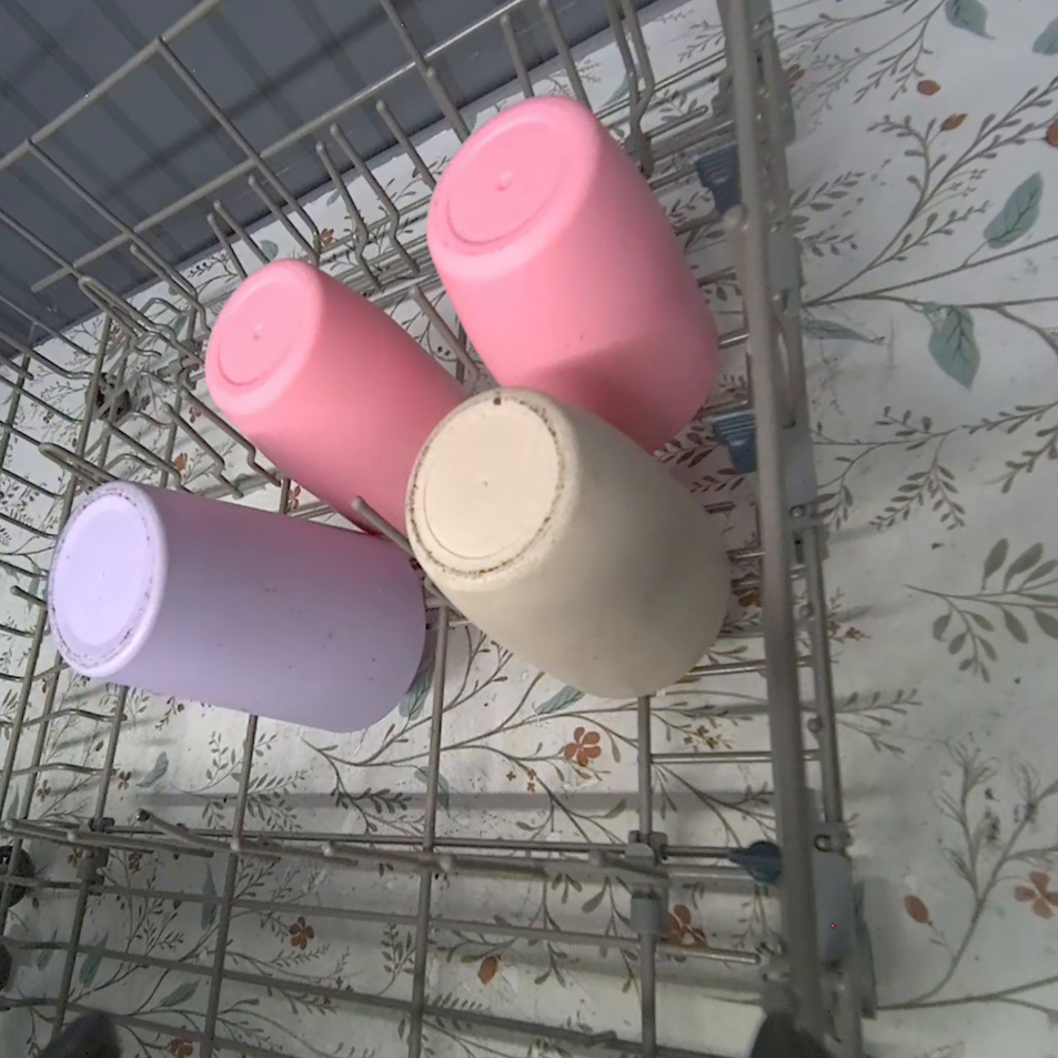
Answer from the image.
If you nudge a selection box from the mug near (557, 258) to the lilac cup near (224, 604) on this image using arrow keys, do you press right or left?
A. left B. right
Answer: A. left
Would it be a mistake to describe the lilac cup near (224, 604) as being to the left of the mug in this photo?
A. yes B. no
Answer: B. no
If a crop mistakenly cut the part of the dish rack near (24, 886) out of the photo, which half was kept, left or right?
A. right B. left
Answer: A. right
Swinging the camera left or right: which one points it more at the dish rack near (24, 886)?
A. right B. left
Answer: B. left
